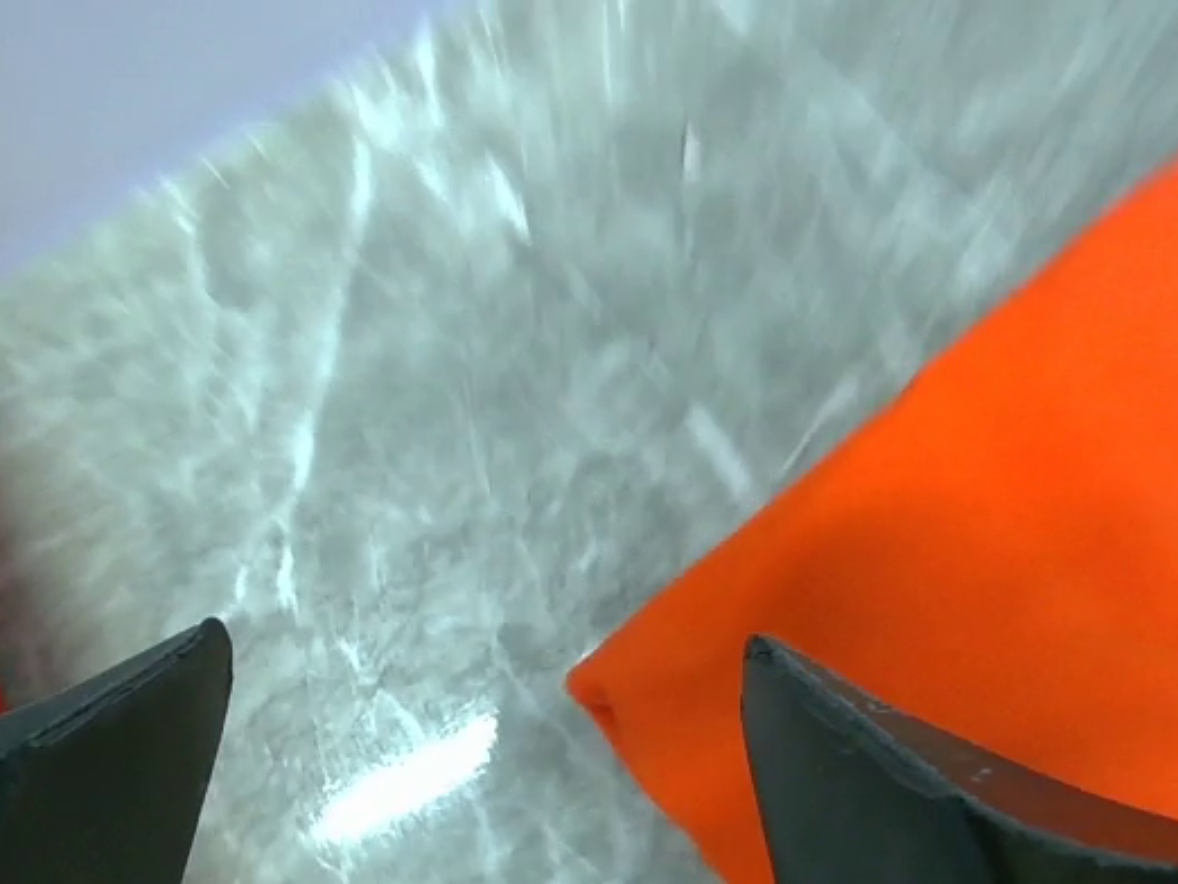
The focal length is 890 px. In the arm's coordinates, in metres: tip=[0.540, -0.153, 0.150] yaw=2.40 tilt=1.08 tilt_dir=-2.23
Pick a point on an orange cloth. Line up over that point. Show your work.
Orange cloth: pixel (1014, 558)
Spot straight below the gripper: (561, 683)
Offset right in the image ≈ 0.120 m
Offset up in the image ≈ 0.030 m
Image right, in the arm's axes = (cos(yaw), sin(yaw)) = (cos(2.40), sin(2.40)) = (-0.737, 0.675)
Image up, in the arm's axes = (-sin(yaw), cos(yaw)) = (-0.675, -0.737)
Move = offset right × image right + offset up × image up = 0.120 × (-0.737, 0.675) + 0.030 × (-0.675, -0.737) = (-0.109, 0.059) m
New position = tip + move = (0.540, -0.153) + (-0.109, 0.059) = (0.431, -0.094) m
Distance to move = √((-0.109)² + 0.059²) = 0.124 m
Lined up to begin with (within 0.02 m)? 0.124 ≥ 0.02, so no
